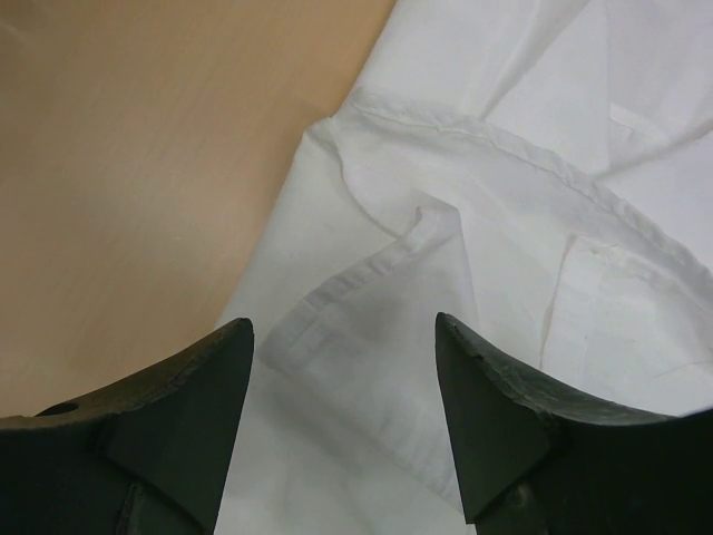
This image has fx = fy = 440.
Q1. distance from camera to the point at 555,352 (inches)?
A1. about 7.9 inches

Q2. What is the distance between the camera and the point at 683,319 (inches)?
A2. about 8.2 inches

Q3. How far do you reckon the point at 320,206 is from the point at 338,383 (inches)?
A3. about 3.0 inches

